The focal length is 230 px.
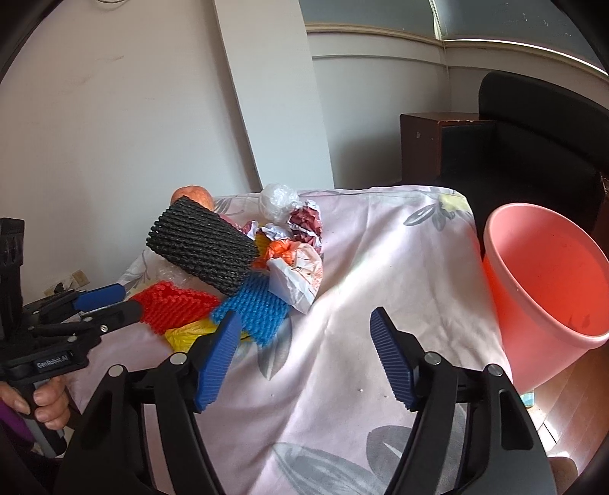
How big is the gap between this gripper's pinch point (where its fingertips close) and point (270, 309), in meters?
0.075

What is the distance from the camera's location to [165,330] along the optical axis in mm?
184

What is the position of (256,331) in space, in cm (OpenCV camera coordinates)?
(-3.8, 6.2, 17.1)

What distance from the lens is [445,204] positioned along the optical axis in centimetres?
27.6

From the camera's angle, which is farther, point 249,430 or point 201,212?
point 201,212

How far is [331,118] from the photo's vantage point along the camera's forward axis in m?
0.964

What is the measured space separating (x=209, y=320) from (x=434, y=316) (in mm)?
197

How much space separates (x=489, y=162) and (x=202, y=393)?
114.6 cm

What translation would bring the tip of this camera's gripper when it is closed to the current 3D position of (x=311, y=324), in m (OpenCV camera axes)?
(0.004, 0.026, 0.063)

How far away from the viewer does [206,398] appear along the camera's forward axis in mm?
63

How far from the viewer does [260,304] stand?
0.648 ft

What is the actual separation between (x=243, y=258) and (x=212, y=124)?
29.13 inches

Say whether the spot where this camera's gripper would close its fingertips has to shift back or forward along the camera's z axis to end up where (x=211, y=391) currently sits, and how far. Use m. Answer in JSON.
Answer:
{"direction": "back", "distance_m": 0.060}

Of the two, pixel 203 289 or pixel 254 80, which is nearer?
pixel 203 289

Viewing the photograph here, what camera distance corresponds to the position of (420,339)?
162 mm

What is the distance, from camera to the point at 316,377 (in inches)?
6.26

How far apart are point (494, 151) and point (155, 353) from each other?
1226mm

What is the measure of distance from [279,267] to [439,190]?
0.276 meters

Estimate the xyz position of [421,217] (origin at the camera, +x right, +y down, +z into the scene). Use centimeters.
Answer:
(15.1, -4.3, 27.7)

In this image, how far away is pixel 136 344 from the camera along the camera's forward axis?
0.658 ft

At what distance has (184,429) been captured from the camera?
0.043 metres

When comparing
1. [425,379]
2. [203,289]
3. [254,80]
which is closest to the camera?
[425,379]

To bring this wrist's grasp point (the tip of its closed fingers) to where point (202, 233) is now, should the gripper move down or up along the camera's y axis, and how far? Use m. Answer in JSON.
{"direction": "up", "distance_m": 0.052}

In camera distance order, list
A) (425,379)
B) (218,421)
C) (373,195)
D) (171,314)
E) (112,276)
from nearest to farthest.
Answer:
(425,379) → (218,421) → (171,314) → (373,195) → (112,276)

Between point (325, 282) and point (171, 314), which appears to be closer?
point (171, 314)

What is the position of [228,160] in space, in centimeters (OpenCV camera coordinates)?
(-29.3, -34.3, 80.9)

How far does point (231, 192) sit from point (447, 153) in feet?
2.672
